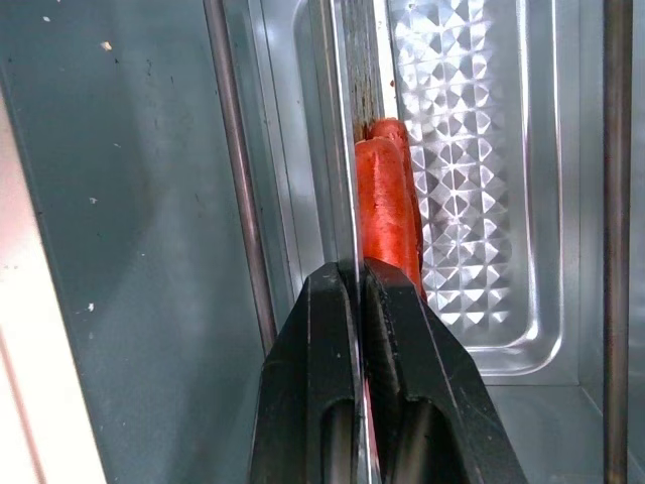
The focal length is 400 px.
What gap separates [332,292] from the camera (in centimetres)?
7.5

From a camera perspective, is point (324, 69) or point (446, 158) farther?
point (446, 158)

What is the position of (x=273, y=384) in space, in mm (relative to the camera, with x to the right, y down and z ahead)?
(-7, 22, 61)

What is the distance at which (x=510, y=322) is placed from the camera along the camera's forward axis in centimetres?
23.5

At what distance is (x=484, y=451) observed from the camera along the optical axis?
0.054 m

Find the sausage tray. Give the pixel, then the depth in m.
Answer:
(473,201), 0.234 m

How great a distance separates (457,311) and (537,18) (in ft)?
0.537

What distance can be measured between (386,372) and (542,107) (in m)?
0.201

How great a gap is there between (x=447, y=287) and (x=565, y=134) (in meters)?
0.104

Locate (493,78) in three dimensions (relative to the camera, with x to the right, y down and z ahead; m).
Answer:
(0.096, -0.089, 0.214)

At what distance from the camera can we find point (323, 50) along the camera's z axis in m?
0.080

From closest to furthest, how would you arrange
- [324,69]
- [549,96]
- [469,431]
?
[469,431] → [324,69] → [549,96]

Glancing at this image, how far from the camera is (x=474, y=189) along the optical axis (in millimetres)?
233

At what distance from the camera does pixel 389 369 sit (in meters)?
0.065

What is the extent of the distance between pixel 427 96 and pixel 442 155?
3.6cm

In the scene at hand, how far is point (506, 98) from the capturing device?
21.3 cm

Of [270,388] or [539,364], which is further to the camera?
[539,364]

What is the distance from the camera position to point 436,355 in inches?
2.55
